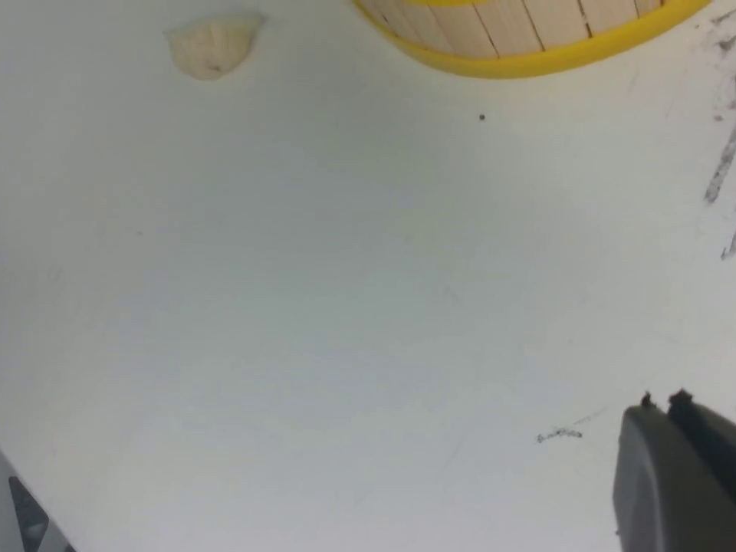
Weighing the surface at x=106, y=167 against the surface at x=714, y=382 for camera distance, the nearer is the surface at x=714, y=382.
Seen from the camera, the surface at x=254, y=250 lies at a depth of 354 millimetres.
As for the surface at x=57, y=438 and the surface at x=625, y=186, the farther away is the surface at x=57, y=438.
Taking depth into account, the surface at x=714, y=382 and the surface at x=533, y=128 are 126 millimetres apart.
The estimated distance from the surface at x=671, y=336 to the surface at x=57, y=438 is 318 millimetres.
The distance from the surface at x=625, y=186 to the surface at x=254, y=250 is 180 millimetres.
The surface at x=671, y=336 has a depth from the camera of 248 millimetres.
